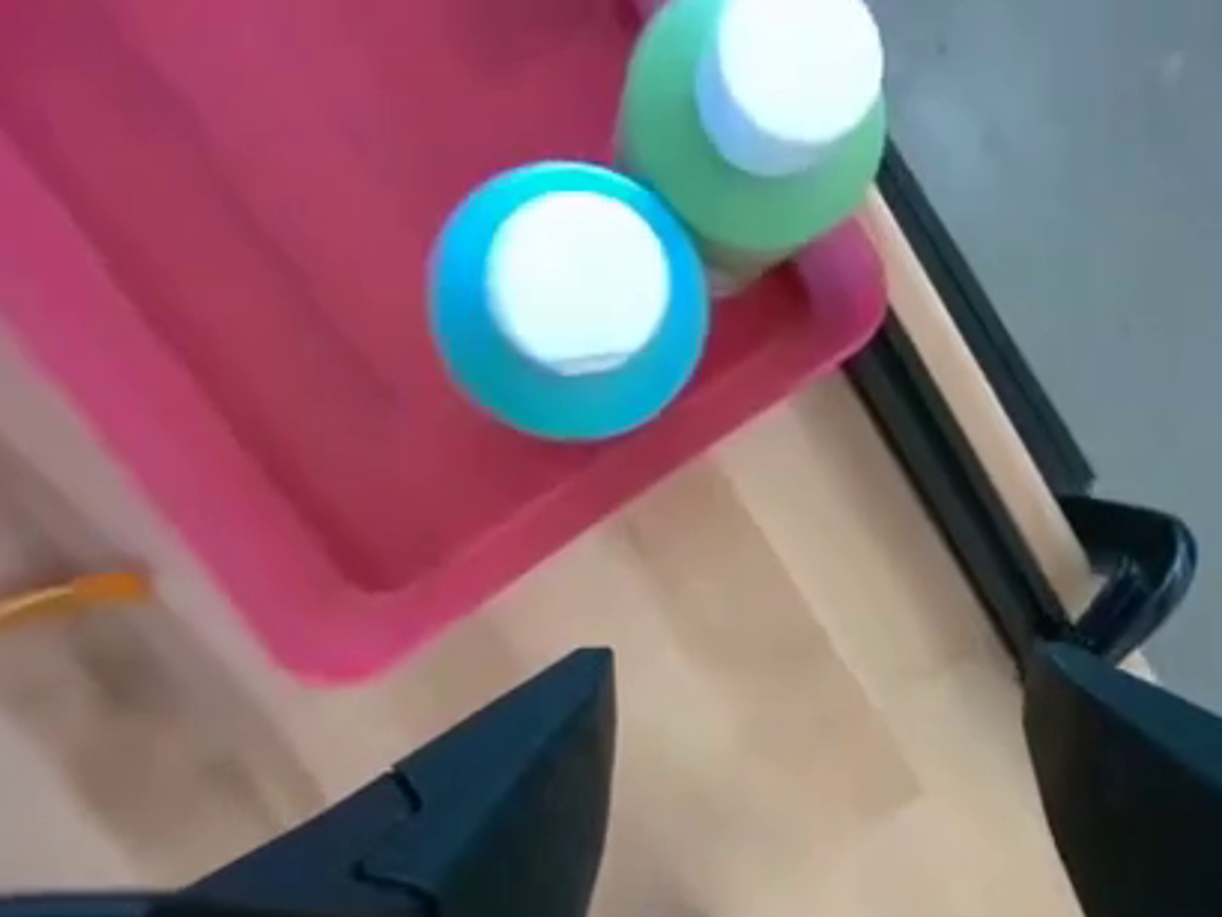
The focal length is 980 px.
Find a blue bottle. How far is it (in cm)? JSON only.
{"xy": [566, 294], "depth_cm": 14.9}
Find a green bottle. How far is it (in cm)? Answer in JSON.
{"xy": [751, 132], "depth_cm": 15.8}
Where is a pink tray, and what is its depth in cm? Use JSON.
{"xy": [189, 165], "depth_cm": 28.1}
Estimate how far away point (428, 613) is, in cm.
25.4
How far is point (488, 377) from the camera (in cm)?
17.4
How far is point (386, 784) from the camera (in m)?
0.072
